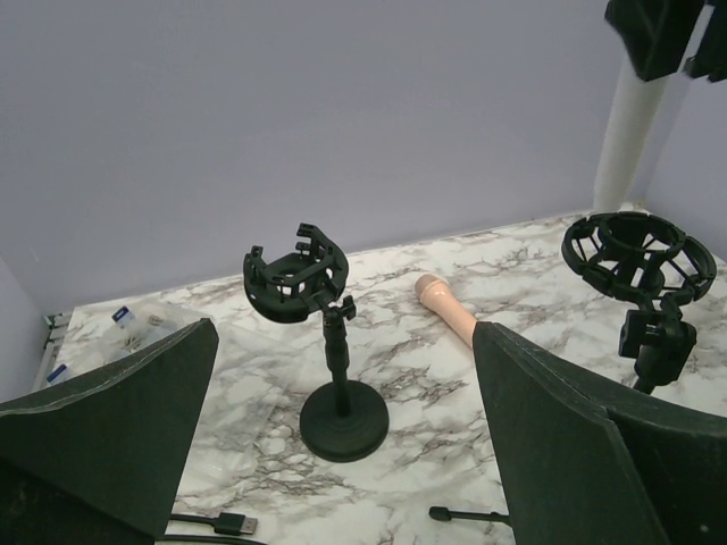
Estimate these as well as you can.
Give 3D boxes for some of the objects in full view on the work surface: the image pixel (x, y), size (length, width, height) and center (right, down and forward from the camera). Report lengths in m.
1. black rod: [337, 360], [0.023, 0.010, 0.185], [-0.027, 0.114, 0.487] m
2. black ring stand: [343, 420], [0.147, 0.101, 0.225], [-0.044, 0.090, 0.486] m

